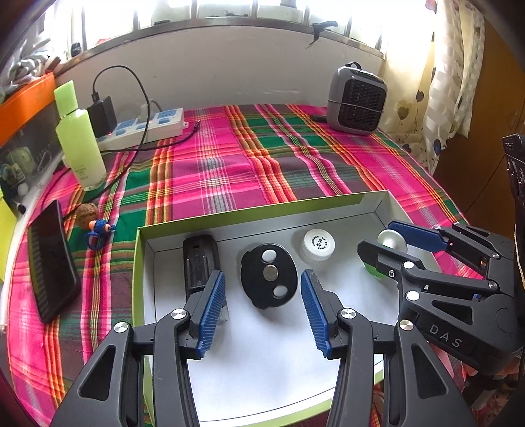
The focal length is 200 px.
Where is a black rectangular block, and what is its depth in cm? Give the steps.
Location: (200, 263)
Edges: (183, 267), (220, 265)
Size in the image = √((220 − 183)² + (267 − 265)²) = 37 px
Real size ≈ 2.6 cm
Distance = focal length × real size ÷ size in the image = 200 × 2.6 ÷ 37 = 14.1 cm
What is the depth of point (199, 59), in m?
0.33
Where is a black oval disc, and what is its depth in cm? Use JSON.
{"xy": [269, 276], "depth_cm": 13.4}
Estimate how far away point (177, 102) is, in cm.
39.4
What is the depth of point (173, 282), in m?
0.14
